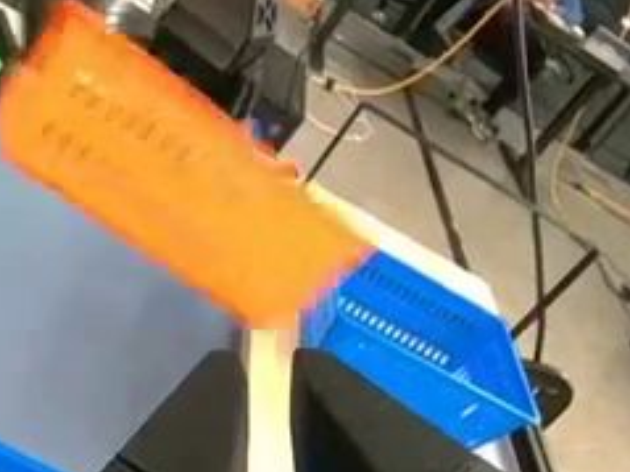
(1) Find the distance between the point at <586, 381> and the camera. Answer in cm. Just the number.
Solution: 315.3
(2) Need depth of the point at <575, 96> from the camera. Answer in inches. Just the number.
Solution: 177.8
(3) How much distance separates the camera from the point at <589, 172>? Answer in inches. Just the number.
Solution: 191.5
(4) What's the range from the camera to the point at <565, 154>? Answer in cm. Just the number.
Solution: 485.5
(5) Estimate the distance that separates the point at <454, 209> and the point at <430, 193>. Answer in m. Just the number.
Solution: 0.121
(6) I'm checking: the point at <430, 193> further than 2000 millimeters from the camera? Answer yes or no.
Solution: Yes
